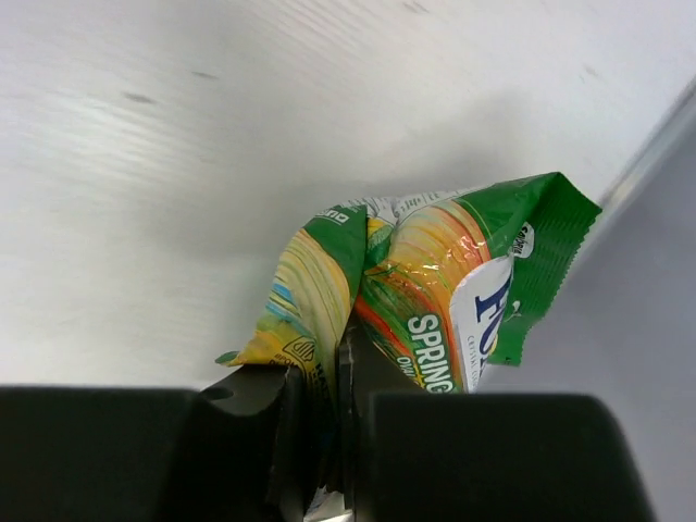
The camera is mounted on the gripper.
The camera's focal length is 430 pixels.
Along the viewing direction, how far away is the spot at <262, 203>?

The spot at <262, 203> sits 157 mm from the camera.

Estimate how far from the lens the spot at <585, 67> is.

As far as I can tell, the spot at <585, 67> is 160 mm from the camera.

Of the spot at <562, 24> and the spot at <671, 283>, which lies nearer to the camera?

Of the spot at <562, 24> and the spot at <671, 283>, the one in front from the camera's view is the spot at <562, 24>.

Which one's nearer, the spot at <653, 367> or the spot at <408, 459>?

From the camera's viewpoint, the closer of the spot at <653, 367> and the spot at <408, 459> is the spot at <408, 459>.

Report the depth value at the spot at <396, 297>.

The spot at <396, 297> has a depth from the camera of 121 mm.

